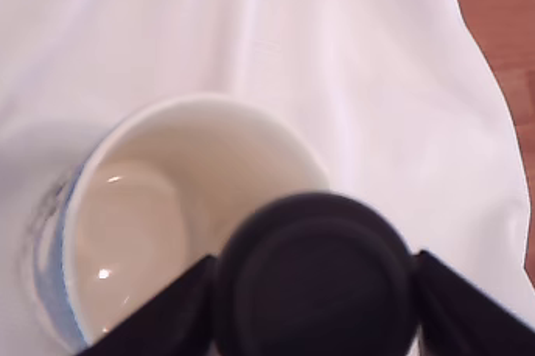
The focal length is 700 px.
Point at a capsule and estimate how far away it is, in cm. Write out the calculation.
Position in the image: (314, 299)
Endpoints: (214, 310), (411, 296)
Size in pixels = sqrt((411 - 214)^2 + (310 - 296)^2) = 197 px
Actual size: about 3.1 cm
Depth = focal length * actual size / size in pixels = 700 * 3.1 / 197 = 11.0 cm
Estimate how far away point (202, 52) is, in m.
0.32
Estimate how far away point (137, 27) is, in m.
0.30
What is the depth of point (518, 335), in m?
0.10
